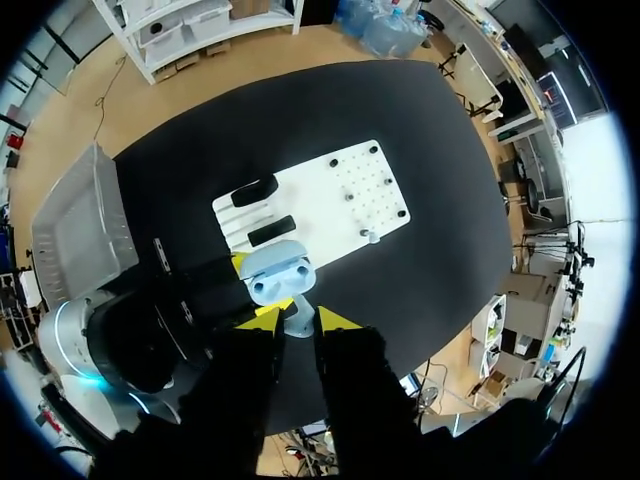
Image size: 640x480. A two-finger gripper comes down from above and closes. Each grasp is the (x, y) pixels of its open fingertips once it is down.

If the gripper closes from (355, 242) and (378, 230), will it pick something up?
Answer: Yes

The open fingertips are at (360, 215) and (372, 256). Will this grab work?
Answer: Yes

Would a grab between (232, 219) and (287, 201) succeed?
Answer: No

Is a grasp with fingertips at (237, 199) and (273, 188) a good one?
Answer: No

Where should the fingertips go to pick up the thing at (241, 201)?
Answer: [[249, 179], [262, 209]]

